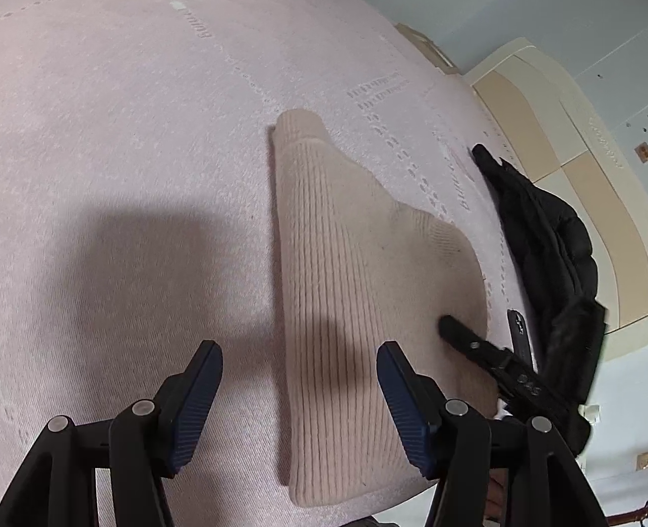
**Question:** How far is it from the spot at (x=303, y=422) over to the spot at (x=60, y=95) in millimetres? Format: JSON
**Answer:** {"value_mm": 289}

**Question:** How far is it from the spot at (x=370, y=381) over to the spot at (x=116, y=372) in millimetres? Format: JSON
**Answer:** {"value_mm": 144}

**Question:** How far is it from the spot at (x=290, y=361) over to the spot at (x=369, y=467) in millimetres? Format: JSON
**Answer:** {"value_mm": 87}

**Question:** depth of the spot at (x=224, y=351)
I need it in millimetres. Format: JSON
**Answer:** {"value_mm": 161}

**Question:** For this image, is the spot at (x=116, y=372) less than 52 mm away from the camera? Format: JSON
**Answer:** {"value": false}

